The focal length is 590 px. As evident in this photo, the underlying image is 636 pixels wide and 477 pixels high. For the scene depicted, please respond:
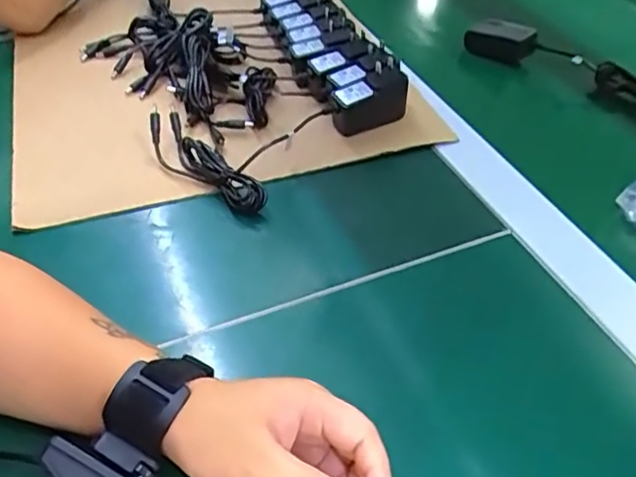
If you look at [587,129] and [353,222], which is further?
[587,129]

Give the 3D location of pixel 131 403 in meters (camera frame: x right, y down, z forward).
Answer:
(-0.091, 0.081, 0.289)

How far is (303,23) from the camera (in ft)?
2.03

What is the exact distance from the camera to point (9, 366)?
0.31 metres

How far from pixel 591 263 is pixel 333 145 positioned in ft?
0.76

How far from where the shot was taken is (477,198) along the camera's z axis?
49.9 centimetres

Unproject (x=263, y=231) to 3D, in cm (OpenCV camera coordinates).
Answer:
(-4.3, -0.6, 46.1)

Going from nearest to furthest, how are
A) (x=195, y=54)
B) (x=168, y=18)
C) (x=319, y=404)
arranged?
(x=319, y=404) < (x=195, y=54) < (x=168, y=18)

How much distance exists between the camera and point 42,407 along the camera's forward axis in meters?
0.31

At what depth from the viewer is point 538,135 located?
0.75 meters

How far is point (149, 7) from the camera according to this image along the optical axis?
27.37 inches

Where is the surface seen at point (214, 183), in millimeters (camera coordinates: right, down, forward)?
(-84, -45, 481)

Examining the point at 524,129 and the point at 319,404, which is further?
the point at 524,129

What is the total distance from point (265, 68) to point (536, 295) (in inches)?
13.68

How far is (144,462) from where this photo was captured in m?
0.29

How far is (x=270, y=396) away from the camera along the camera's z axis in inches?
11.07

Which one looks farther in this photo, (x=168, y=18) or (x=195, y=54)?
(x=168, y=18)

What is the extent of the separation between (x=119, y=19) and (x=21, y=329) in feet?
1.64

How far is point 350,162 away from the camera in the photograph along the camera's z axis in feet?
1.68

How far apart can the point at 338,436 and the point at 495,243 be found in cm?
22.7

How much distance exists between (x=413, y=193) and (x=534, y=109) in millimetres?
290

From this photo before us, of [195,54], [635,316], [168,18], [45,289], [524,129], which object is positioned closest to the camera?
[45,289]

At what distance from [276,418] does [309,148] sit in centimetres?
28.6
